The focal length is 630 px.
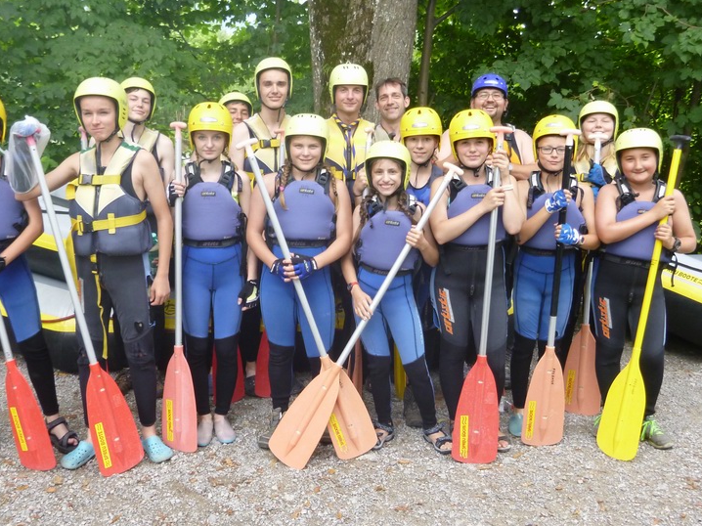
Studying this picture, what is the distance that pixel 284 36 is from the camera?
9.03 meters

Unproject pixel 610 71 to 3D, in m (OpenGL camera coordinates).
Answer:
(3.09, 2.29, -7.67)

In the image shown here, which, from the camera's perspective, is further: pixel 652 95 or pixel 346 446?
pixel 652 95

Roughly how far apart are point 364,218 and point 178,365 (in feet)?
5.00

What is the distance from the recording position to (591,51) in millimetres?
7271

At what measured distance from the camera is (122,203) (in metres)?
3.61

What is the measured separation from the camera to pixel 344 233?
4.05 meters

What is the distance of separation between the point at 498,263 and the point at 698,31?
4.25 meters

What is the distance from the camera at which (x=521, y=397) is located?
180 inches

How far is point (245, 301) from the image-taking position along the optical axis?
13.5 feet

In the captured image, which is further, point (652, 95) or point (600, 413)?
point (652, 95)

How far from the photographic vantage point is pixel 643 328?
13.7 feet

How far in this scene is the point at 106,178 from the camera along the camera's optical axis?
360 cm

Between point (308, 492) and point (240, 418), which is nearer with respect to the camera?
point (308, 492)

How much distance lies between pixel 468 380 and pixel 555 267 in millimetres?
957

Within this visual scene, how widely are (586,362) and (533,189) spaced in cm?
147

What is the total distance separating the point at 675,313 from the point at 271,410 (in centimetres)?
388

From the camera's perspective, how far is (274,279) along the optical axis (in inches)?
163

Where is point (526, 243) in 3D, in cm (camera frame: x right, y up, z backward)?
(117, 13, -434)

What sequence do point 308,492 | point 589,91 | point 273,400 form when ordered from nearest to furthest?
point 308,492 → point 273,400 → point 589,91

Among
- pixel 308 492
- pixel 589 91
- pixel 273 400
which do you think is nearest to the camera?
pixel 308 492

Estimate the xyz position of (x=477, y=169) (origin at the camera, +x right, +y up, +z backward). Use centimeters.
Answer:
(80, 60, -406)

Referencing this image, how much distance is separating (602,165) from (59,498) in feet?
14.0
